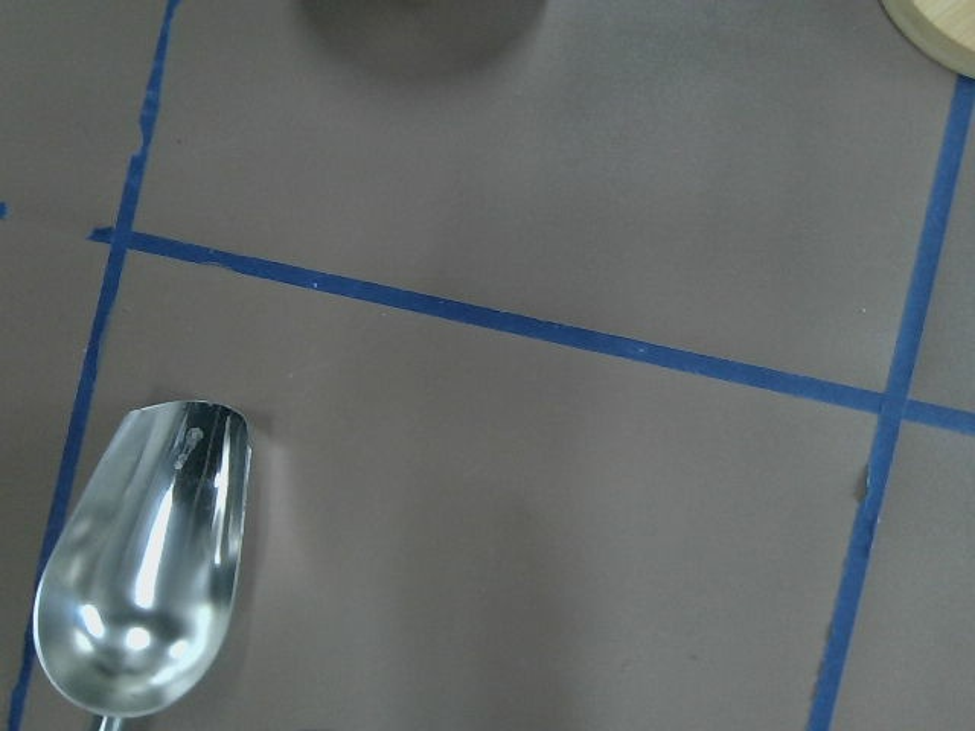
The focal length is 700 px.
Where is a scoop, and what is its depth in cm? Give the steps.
Position in the image: (133, 605)
Edge pixels: (54, 549), (235, 579)
Span in the image = √((235 - 54)² + (579 - 549)²) = 183 px
True span ≈ 8.8 cm
Distance from the camera = focal length × true span / span in the image = 700 × 8.8 / 183 = 33.7 cm
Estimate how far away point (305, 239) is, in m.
0.37
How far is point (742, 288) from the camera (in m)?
0.34
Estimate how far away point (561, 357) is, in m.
0.35
